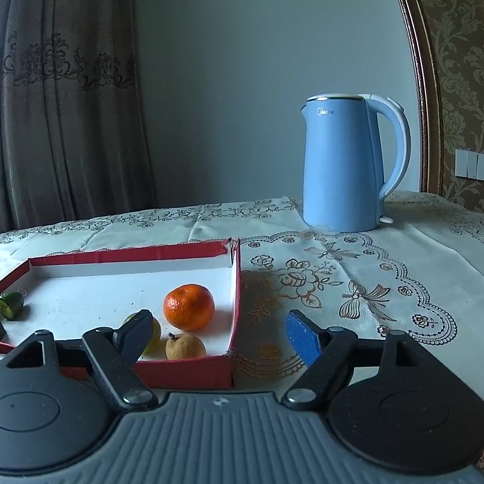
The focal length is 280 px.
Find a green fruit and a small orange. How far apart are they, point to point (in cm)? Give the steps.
Green fruit: pixel (10, 303), depth ≈ 25.6 cm
Small orange: pixel (188, 306), depth ≈ 22.6 cm
Offset across the image ≈ 22.1 cm
Depth offset = 25.6 - 22.6 = 3.0 cm
Straight-line distance = √(offset across the image² + depth offset²) = √(22.1² + 3.0²) = 22.3 cm
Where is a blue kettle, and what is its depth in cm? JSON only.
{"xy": [345, 190], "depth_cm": 40.7}
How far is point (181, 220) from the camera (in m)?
0.56
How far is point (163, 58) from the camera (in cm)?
109.6
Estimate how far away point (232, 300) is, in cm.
27.0
